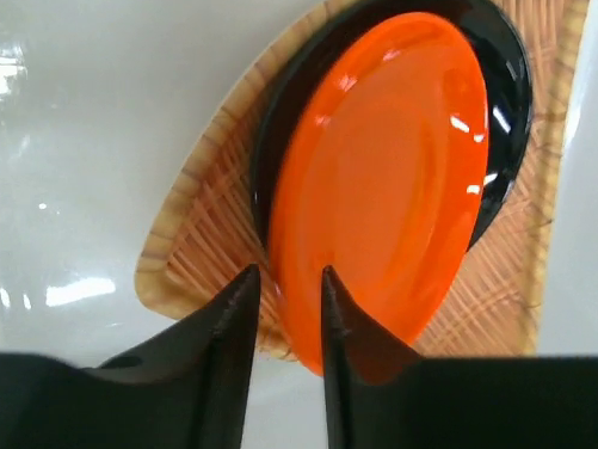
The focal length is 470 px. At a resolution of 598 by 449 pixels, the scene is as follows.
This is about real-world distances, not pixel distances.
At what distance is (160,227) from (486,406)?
153mm

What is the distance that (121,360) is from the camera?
77 millimetres

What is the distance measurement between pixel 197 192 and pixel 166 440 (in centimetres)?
12.5

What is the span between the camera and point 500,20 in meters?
0.199

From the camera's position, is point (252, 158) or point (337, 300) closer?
point (337, 300)

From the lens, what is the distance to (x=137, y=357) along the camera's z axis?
77mm

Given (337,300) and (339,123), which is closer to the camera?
(337,300)

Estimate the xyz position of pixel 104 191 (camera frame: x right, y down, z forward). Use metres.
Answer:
(-0.078, -0.013, 0.188)

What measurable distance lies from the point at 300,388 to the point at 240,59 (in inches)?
7.63

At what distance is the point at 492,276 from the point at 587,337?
10.0 centimetres

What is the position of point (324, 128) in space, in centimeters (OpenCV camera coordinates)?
(0.9, -3.5, 17.0)

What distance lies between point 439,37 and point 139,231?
0.476 ft

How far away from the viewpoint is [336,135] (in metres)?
0.174

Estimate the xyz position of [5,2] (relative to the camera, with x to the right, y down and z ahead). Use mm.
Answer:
(-95, -71, 150)

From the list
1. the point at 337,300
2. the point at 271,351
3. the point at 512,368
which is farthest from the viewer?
the point at 271,351

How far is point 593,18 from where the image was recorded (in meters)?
0.264

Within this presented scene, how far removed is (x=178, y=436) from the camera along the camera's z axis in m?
0.062

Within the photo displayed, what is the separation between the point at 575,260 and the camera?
12.30 inches

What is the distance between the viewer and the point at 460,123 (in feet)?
0.649

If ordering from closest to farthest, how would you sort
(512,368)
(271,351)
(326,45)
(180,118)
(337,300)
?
(512,368), (337,300), (326,45), (180,118), (271,351)

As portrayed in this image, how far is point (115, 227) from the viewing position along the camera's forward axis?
19.6 centimetres

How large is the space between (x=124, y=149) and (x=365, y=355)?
0.144 metres

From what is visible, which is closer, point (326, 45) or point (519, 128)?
point (326, 45)
